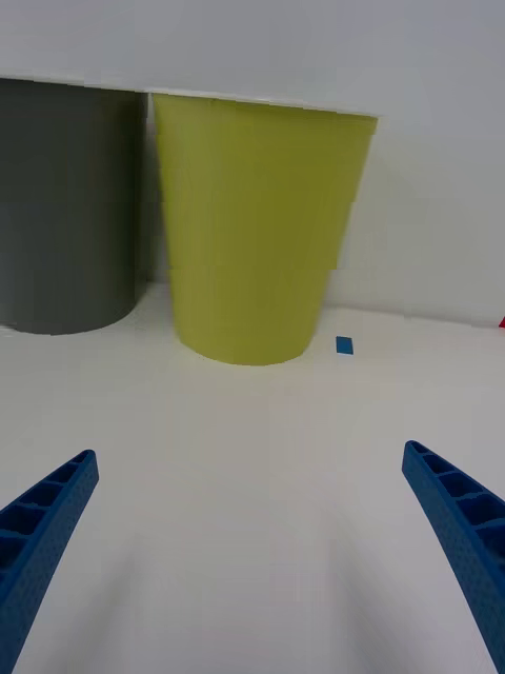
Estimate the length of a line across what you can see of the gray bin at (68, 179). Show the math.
Physical span: about 22.3 cm
Edges: (72, 86), (72, 332)
Apparent span = 332 - 86 = 246 px
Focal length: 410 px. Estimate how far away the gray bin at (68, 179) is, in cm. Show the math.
Distance = focal length * physical span / apparent span = 410 * 22.3 / 246 = 37.2 cm
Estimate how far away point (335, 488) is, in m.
0.287
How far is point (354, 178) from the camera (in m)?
0.340
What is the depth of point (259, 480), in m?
0.286
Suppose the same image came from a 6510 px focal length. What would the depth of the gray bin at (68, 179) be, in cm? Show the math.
Distance = focal length * physical span / apparent span = 6510 * 22.3 / 246 = 590.1 cm
